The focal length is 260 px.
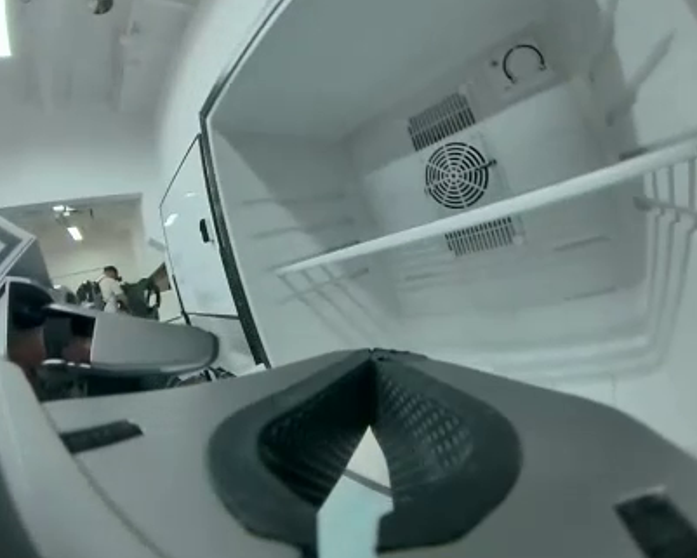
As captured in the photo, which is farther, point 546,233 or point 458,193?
point 458,193

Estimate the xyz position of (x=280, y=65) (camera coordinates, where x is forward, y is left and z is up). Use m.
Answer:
(0.187, 0.067, 0.191)

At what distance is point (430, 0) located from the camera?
5.11 inches

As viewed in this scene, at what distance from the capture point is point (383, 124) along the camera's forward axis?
1.038 feet

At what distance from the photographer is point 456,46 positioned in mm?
190

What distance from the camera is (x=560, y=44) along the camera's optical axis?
0.467 feet

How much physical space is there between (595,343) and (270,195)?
41.0cm

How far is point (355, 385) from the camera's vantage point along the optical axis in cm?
10.0

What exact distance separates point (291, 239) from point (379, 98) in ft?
0.691

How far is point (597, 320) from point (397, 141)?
32.7cm

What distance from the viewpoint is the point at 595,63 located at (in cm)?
12.8

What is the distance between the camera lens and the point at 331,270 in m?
0.346

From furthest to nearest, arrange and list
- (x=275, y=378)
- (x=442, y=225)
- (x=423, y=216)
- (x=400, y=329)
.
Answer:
1. (x=400, y=329)
2. (x=423, y=216)
3. (x=442, y=225)
4. (x=275, y=378)

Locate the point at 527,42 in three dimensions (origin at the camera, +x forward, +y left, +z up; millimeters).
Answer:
(166, -188, 239)

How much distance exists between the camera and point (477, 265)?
0.301m

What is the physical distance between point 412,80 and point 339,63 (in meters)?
0.104

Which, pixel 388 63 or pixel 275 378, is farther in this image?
pixel 388 63
